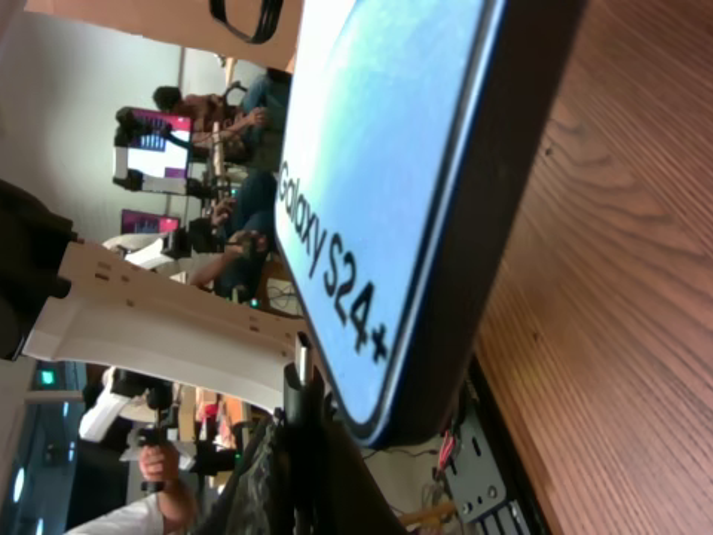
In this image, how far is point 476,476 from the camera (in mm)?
400

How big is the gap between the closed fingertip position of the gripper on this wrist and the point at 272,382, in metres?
0.239

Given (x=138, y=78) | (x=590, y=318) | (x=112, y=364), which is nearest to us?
(x=112, y=364)

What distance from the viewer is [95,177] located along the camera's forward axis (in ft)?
12.590

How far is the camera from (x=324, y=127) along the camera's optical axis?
79mm

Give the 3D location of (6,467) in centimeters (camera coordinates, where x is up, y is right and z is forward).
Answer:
(-170.3, -297.4, 383.1)

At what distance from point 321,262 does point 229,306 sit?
10.50 inches

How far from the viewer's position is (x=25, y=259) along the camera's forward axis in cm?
23.8

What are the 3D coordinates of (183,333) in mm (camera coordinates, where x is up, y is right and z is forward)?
(-40, -106, 286)

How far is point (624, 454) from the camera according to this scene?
0.311 meters

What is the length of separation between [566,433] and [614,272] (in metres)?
0.118

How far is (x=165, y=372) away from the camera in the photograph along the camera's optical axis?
0.977 ft

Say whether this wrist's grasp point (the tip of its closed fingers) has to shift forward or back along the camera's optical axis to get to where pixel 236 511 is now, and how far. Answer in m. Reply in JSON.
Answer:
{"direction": "back", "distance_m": 0.037}

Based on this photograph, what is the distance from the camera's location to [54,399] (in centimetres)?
425.3

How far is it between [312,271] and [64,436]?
5136 millimetres

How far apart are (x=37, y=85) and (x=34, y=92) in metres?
0.067

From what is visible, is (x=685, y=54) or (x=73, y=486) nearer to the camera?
(x=685, y=54)

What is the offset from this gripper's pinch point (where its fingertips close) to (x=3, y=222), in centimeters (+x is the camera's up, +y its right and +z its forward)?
(5.9, -18.2, 14.8)

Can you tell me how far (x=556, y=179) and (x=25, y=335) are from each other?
372 millimetres

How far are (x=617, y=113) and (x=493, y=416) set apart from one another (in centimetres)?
25.3

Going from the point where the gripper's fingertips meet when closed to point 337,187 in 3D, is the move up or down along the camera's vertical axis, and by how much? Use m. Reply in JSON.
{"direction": "up", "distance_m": 0.046}

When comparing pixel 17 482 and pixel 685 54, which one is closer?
pixel 685 54

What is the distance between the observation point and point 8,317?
22.5cm

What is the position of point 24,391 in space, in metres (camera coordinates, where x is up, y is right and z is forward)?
(-1.145, -3.058, 4.170)

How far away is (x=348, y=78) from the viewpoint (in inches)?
2.72

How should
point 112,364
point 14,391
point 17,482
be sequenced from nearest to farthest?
point 112,364
point 17,482
point 14,391
